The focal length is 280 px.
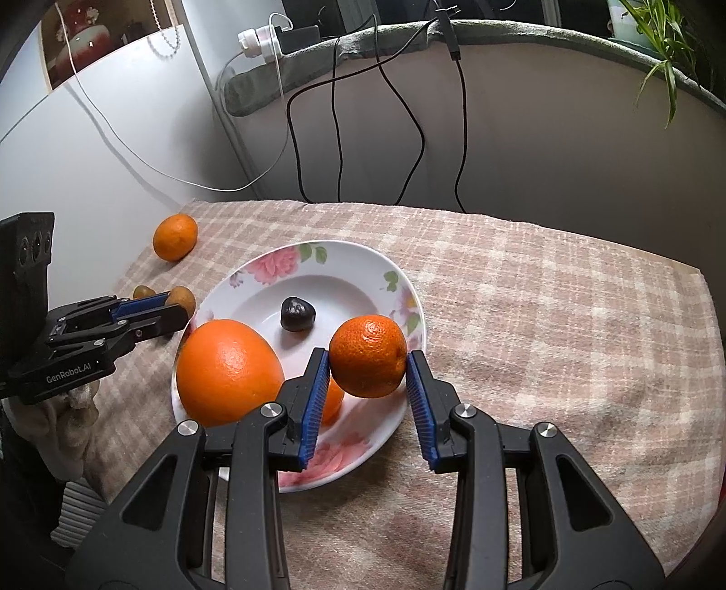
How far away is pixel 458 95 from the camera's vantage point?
0.887ft

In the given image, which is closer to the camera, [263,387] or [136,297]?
[263,387]

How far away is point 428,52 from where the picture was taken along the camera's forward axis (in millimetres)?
240

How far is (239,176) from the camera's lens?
570 mm

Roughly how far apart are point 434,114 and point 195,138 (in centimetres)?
46.6

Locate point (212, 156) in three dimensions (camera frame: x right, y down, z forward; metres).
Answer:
(-0.328, -0.281, 0.490)

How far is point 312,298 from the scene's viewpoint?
208 millimetres

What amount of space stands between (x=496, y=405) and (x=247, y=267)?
0.681ft

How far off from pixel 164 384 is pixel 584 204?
0.519 m

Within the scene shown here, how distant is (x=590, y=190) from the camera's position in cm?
25.9

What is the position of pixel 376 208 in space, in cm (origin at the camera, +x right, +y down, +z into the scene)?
(1.2, -8.3, 29.2)

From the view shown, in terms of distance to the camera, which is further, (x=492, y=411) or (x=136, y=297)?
(x=136, y=297)

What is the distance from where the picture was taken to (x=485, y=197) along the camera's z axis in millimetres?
359

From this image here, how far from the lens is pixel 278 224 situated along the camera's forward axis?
1.041 feet

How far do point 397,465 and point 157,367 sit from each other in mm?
234

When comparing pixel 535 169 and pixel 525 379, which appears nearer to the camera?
pixel 525 379

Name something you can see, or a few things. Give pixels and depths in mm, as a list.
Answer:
- small bumpy orange mandarin (368, 356): 108 mm

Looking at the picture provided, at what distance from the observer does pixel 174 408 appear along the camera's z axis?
14.0 centimetres
